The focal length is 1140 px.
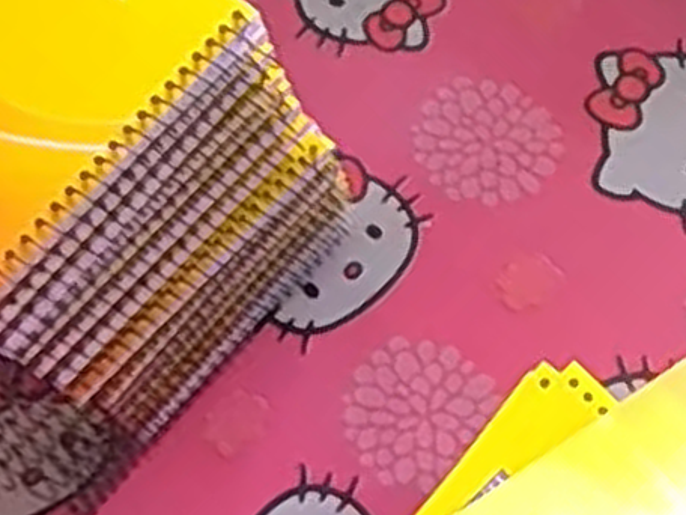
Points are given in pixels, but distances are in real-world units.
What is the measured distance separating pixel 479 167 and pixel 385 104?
54 mm

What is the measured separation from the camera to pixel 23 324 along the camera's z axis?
36.8cm

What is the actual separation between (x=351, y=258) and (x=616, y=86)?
0.484 ft

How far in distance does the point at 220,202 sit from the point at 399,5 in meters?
0.18

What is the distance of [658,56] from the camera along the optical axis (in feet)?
1.72

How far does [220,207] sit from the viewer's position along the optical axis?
1.382ft

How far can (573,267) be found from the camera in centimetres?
49.8

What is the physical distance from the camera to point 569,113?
20.46 inches

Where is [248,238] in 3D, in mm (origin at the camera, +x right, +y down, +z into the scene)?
(-34, -7, 441)

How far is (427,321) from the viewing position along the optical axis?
1.617 feet

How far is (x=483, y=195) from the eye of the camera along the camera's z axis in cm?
51.2

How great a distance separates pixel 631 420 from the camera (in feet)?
1.12

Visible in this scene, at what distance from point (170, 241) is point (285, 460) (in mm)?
119

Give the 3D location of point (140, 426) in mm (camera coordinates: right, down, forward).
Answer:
(-79, 67, 466)

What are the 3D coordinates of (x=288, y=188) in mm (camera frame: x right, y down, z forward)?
(-20, -26, 441)

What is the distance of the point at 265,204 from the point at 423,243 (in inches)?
3.83

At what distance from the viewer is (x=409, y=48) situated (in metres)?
0.55
